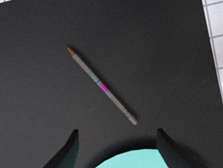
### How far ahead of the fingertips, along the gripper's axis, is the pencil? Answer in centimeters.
8.3 centimeters

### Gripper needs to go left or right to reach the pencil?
Left

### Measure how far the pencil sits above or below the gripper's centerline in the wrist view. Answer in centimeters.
Up: 2.3 centimeters

